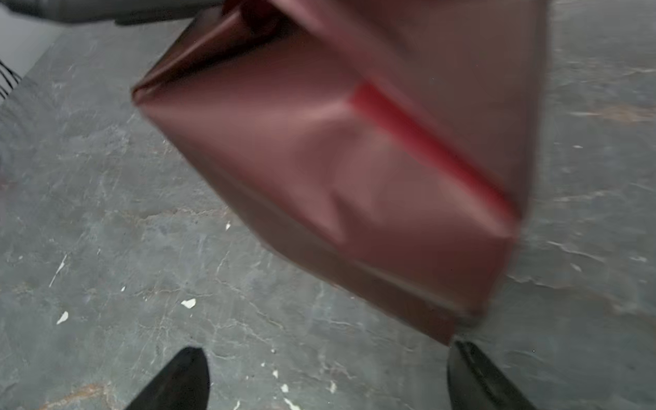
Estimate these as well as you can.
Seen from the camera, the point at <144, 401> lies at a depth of 7.7 centimetres.
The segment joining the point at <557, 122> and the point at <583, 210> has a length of 5.4 centimetres.
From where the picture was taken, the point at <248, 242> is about 25.0 centimetres away.
